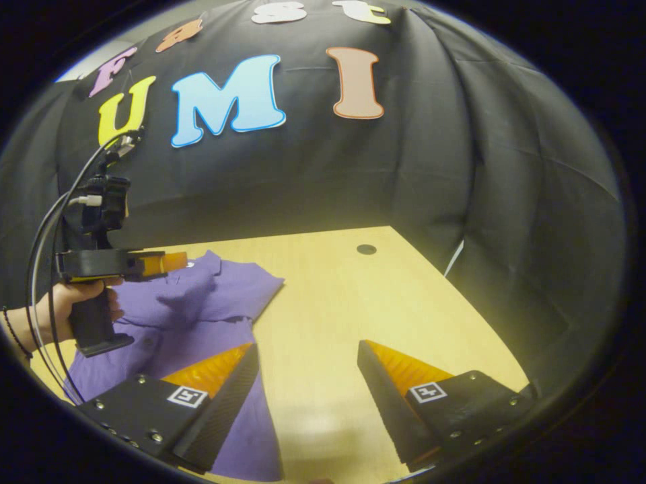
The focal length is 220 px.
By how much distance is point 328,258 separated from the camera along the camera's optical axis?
1.727 feet

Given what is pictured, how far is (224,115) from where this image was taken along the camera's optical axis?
0.446 metres

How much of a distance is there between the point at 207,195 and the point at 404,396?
0.654m

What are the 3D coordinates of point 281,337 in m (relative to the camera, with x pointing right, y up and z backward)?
(-0.064, -0.173, -0.310)

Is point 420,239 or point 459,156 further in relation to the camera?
point 420,239

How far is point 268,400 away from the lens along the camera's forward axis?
20.1 cm

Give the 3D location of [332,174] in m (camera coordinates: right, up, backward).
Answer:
(0.030, 0.217, -0.585)

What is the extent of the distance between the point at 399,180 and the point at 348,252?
306mm

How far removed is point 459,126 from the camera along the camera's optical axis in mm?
476

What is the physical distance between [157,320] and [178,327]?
0.162 ft

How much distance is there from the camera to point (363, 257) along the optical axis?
52.6 centimetres

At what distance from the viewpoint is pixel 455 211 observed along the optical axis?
595 millimetres

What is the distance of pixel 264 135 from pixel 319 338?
54.6 centimetres

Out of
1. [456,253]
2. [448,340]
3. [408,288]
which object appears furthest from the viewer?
[456,253]

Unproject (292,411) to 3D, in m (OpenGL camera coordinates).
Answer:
(-0.032, -0.240, -0.189)

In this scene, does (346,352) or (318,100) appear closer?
(346,352)

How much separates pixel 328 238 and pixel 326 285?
222mm

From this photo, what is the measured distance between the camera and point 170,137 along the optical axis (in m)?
0.451

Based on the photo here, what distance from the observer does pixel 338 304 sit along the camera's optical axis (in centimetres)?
38.1

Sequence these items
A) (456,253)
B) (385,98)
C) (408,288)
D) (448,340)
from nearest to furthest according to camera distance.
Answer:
(448,340)
(408,288)
(385,98)
(456,253)

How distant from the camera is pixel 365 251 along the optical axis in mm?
553

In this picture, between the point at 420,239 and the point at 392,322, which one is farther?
the point at 420,239

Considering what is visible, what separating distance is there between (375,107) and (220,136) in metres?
0.444
